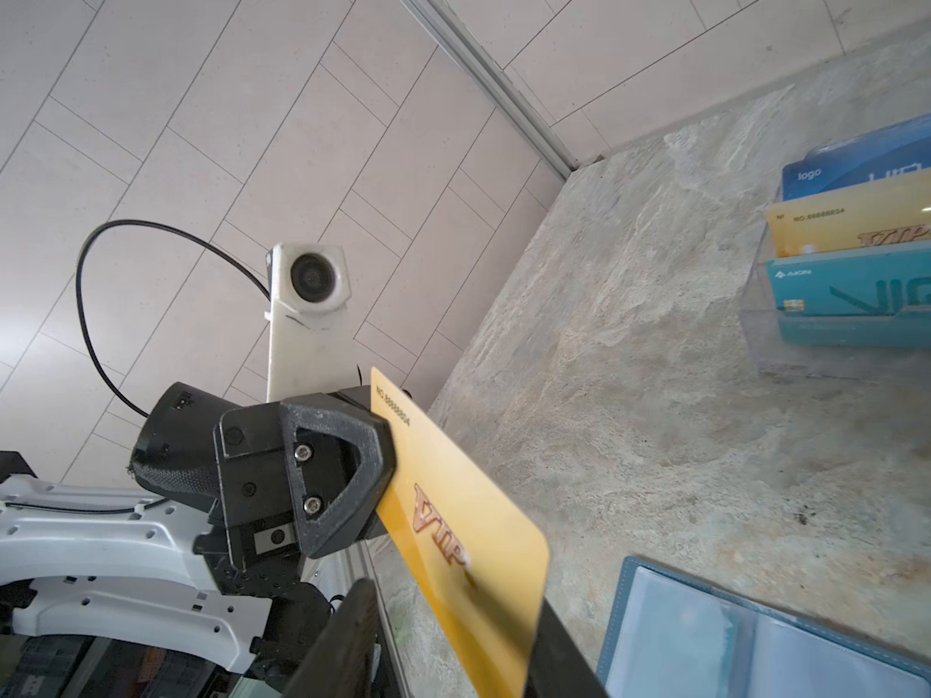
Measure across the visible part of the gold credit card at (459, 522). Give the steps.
Real size: about 8.7 cm
Endpoints: (375, 369), (531, 651)
Size in pixels = sqrt((531 - 375)^2 + (651 - 369)^2) = 322 px
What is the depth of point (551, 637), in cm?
7.2
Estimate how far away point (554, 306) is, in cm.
54.7
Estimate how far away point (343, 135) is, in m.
0.643
